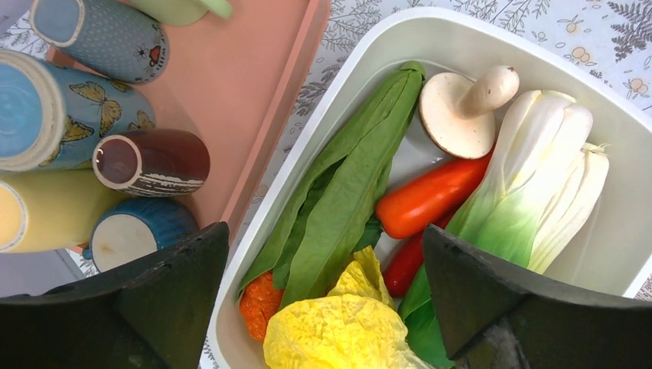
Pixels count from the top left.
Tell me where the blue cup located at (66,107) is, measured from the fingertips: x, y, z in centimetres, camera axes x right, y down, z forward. (-18.2, -7.6, 8.1)
